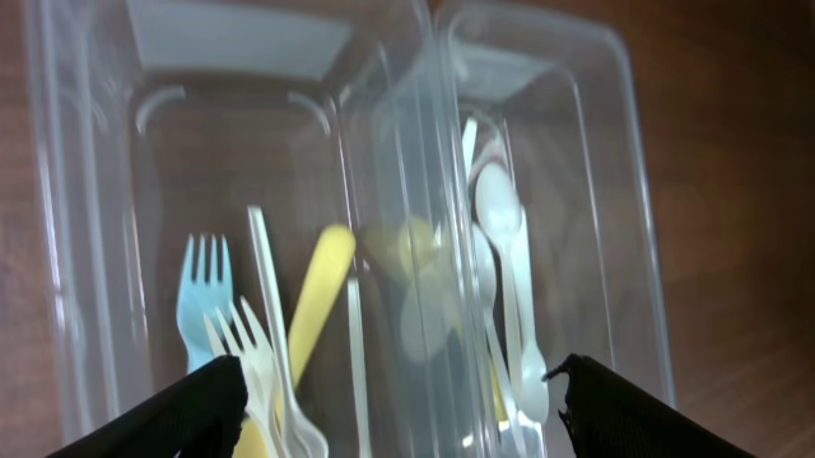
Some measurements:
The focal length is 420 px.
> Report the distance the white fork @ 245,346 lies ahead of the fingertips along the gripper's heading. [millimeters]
99
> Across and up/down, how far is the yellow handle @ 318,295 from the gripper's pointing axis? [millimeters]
51 to the left, 65 down
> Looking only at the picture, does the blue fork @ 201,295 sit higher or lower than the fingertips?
higher
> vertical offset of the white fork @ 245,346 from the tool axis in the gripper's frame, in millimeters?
80 down
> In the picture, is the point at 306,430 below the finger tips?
yes
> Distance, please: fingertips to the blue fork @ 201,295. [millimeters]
159
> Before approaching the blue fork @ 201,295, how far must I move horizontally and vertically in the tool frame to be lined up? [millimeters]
106 to the left, 52 down
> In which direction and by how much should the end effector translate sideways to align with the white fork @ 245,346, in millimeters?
86 to the left
